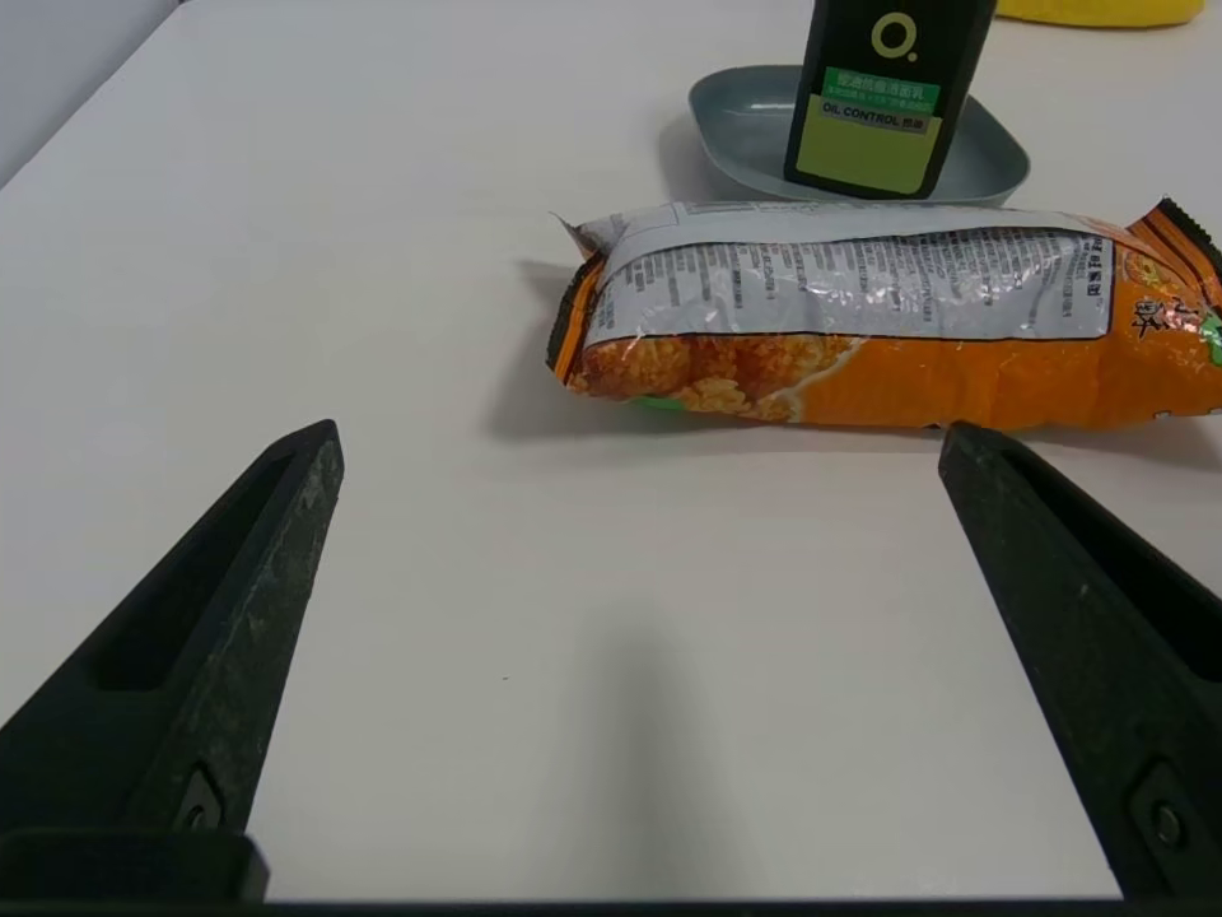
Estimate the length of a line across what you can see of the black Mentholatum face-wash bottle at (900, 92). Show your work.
Real span ~ 6.1 cm
Edge pixels: (802, 74), (962, 105)
Span in pixels = sqrt((962 - 802)**2 + (105 - 74)**2) = 163 px
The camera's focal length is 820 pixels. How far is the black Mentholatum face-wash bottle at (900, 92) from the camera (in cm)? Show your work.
Distance from the camera = focal length * real span / span in pixels = 820 * 6.1 / 163 = 30.7 cm
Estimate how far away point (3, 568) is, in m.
0.217
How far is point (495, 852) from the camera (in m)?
0.167
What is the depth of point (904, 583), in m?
0.214
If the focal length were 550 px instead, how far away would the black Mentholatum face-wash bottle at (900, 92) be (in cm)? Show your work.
Distance from the camera = focal length * real span / span in pixels = 550 * 6.1 / 163 = 20.6 cm
